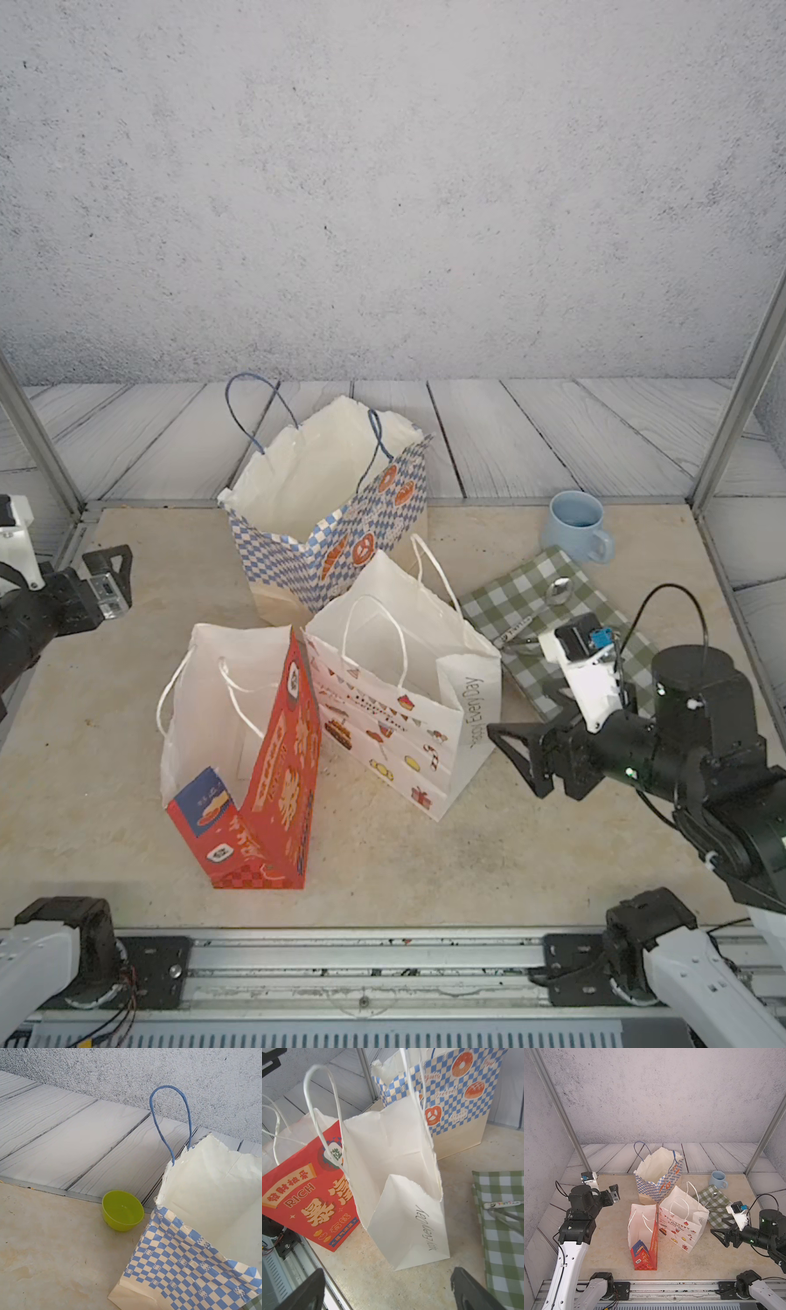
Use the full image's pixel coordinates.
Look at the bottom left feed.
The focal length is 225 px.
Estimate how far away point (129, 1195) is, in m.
0.59
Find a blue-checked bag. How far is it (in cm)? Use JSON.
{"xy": [187, 1267], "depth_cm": 30.7}
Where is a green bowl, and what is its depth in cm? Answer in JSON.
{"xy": [122, 1211], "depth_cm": 59.8}
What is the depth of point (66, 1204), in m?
0.58
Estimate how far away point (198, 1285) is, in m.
0.31
